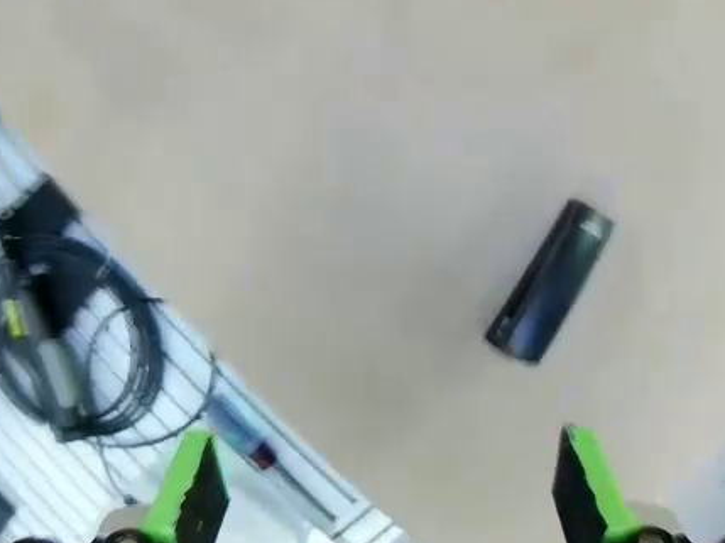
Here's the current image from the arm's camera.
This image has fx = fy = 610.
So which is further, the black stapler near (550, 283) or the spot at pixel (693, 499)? The spot at pixel (693, 499)
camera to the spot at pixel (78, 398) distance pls 58.2 cm
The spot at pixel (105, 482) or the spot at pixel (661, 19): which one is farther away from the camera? The spot at pixel (105, 482)
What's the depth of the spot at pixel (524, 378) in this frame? 44.1 cm
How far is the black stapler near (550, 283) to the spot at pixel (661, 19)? 22.4 cm
